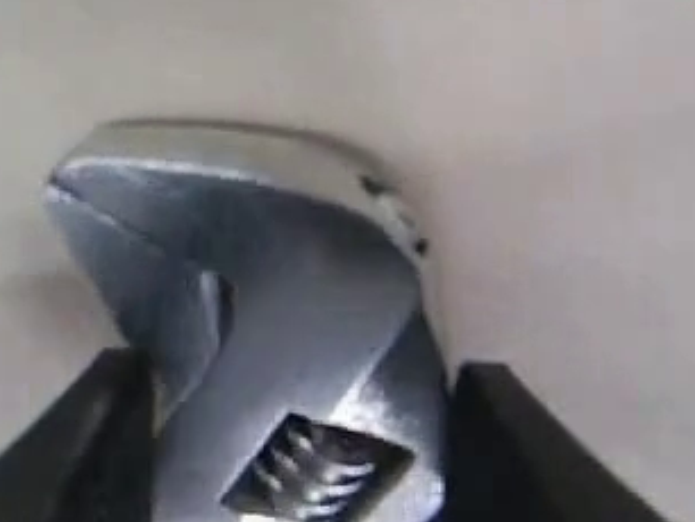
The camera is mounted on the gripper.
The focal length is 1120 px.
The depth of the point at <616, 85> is 104 millimeters.
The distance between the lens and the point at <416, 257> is 112 millimeters.
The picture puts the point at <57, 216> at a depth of 113 millimeters.
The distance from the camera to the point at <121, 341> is 125 millimeters.
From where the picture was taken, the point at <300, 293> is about 114 millimeters away.
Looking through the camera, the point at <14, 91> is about 108 millimeters away.
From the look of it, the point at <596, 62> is 103 millimeters from the camera.
